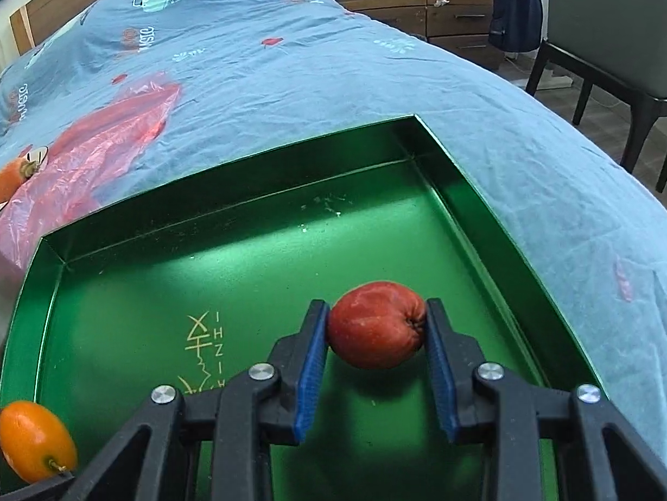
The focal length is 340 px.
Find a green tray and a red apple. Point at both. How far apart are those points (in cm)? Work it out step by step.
Green tray: pixel (177, 285), depth ≈ 16.5 cm
Red apple: pixel (376, 324), depth ≈ 10.0 cm
Difference in the image plane ≈ 11.3 cm
Depth difference = 16.5 - 10.0 = 6.5 cm
Distance = √(difference in the image plane² + depth difference²) = √(11.3² + 6.5²) = 13.0 cm
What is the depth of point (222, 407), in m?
0.063
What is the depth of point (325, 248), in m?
0.177
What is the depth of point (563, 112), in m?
1.284
